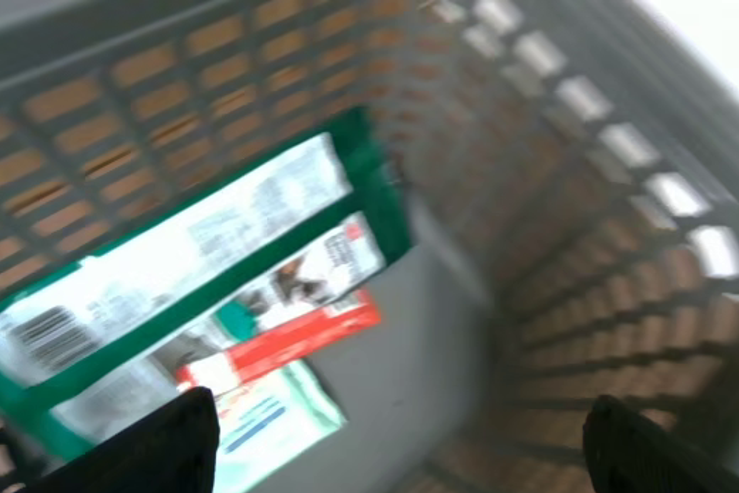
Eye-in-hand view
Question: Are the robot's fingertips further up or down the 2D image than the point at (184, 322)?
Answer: down

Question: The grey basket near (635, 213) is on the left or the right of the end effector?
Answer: right

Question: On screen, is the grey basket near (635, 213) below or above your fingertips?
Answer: above

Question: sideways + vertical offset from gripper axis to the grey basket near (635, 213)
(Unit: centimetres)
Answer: right 12.9 centimetres, then down 2.0 centimetres

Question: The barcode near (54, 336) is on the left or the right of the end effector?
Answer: left

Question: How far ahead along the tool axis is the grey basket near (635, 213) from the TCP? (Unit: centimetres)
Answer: 17.2 centimetres

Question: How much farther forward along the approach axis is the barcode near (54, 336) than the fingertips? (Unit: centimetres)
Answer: 14.9 centimetres

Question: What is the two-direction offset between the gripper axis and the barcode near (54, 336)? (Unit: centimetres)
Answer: left 20.7 centimetres, then down 8.8 centimetres

